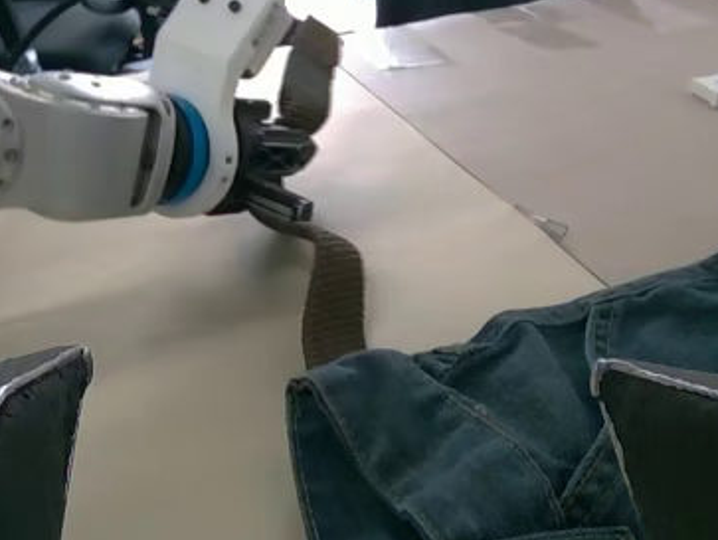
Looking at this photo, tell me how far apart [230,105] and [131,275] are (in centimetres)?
9.3

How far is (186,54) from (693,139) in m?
0.33

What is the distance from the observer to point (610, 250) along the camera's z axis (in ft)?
1.29

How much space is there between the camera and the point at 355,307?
0.35 m

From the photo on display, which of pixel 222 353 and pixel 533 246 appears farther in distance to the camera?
pixel 533 246

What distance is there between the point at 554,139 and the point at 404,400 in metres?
0.29

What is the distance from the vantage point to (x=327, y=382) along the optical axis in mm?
266

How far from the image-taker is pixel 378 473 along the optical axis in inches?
9.77

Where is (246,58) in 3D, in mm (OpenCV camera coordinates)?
(-53, -99, 363)

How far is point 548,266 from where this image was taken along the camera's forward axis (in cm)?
38.1

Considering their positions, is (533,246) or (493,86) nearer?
(533,246)

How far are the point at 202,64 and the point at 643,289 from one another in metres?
0.22

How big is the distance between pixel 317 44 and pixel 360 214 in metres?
0.09

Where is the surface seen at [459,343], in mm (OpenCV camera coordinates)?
(42, 31, 329)

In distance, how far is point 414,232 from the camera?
407 millimetres

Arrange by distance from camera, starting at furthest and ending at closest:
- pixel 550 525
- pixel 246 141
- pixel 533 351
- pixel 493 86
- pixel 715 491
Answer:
pixel 493 86
pixel 246 141
pixel 533 351
pixel 550 525
pixel 715 491

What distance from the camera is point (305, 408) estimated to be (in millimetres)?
265

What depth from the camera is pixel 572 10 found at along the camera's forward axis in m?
0.78

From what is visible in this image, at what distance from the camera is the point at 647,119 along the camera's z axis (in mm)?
533

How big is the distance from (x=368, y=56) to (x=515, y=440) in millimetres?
468

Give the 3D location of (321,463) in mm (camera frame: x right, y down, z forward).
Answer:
(-12, 63, 251)

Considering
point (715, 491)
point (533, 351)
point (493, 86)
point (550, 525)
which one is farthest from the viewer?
point (493, 86)

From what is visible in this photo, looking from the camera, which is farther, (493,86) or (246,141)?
(493,86)
